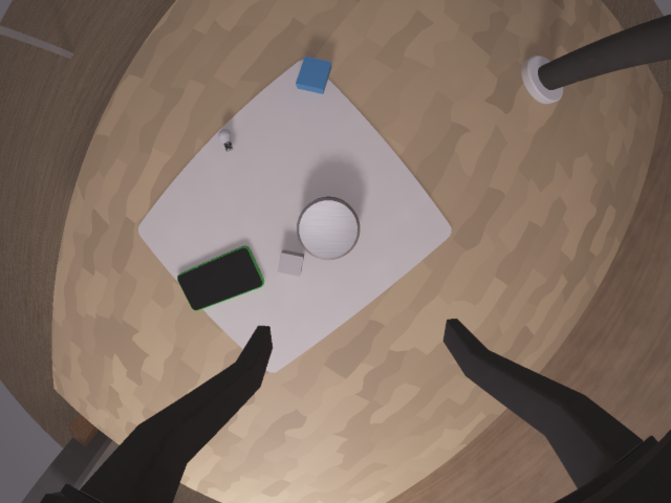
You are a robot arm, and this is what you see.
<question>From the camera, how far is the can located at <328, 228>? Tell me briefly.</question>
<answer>0.370 metres.</answer>
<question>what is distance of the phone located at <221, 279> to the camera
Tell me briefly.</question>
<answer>Close to 0.412 metres.</answer>
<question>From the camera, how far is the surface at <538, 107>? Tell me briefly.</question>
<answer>Around 0.362 metres.</answer>
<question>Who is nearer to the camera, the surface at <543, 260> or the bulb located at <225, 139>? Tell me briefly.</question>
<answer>The bulb located at <225, 139>, by the look of it.</answer>
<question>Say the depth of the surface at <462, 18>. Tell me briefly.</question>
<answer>Maybe 0.327 metres.</answer>
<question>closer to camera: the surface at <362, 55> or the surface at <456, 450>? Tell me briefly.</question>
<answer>The surface at <362, 55> is the nearer one.</answer>
